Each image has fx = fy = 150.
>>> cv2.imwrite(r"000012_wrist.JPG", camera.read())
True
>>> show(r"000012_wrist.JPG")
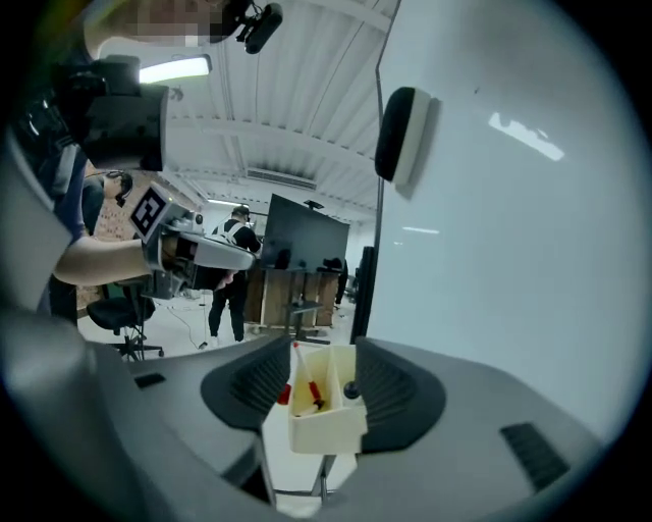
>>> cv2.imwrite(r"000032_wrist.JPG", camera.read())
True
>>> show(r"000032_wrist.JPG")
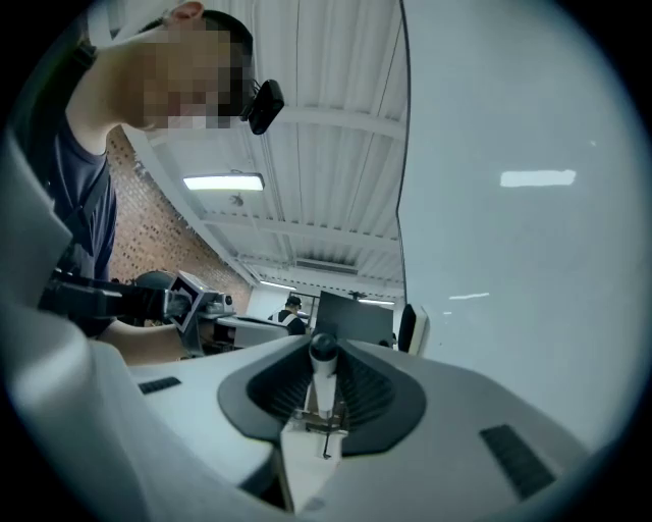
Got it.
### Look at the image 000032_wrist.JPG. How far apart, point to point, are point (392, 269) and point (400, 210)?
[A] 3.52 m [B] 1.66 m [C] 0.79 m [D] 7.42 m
A

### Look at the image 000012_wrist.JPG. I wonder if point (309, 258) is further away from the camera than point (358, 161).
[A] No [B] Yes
A

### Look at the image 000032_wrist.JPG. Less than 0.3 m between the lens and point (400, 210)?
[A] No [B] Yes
A

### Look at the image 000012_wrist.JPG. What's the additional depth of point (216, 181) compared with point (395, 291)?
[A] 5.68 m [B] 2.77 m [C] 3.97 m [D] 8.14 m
B

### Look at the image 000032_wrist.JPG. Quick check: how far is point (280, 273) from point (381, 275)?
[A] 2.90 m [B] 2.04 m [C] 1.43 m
A

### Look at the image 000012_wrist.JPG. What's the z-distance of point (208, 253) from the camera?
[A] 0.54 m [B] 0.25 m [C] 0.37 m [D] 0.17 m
D

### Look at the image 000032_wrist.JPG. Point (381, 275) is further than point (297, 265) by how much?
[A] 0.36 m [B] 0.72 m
B

